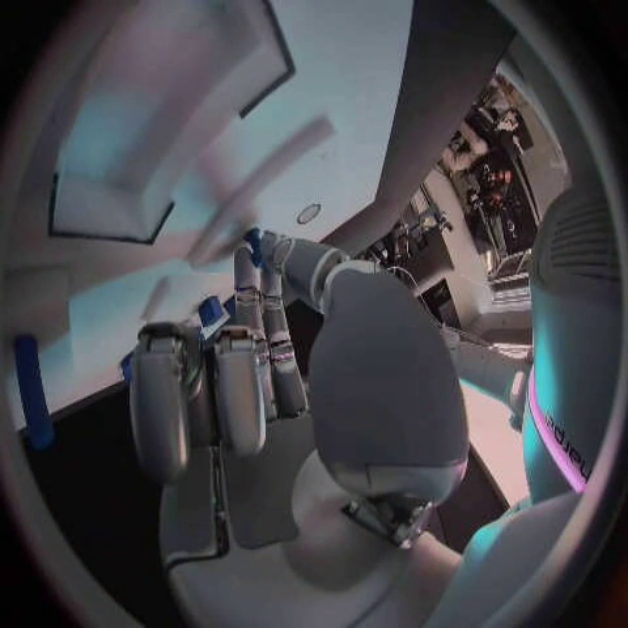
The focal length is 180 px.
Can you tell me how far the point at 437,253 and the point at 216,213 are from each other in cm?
166.3

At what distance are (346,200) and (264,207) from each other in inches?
4.06

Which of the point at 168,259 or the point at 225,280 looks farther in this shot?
the point at 225,280

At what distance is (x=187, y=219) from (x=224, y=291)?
0.103 meters

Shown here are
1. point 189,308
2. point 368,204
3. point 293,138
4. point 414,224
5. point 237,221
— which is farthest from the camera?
point 414,224

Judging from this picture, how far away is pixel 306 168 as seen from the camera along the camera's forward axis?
9.4 cm

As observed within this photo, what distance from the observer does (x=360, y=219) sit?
0.870ft

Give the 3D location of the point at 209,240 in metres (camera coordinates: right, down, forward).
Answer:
(-0.062, -0.036, 0.095)

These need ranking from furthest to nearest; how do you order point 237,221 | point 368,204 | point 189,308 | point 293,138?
point 368,204 > point 189,308 > point 237,221 > point 293,138

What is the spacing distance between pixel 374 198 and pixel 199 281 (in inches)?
9.04

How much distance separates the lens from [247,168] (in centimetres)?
6.9

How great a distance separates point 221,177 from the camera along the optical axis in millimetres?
65

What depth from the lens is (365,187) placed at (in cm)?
16.7

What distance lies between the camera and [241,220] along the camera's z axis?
0.097 metres

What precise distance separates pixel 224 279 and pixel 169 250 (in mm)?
71

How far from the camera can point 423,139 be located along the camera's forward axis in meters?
0.127

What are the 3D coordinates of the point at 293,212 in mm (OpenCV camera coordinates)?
(-12, -61, 126)

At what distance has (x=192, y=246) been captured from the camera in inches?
3.58

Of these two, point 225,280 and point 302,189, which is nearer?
point 302,189

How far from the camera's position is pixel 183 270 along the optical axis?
102 millimetres

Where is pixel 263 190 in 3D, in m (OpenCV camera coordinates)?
(-0.026, -0.054, 0.087)

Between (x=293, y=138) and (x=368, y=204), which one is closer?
(x=293, y=138)

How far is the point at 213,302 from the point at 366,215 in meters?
0.248
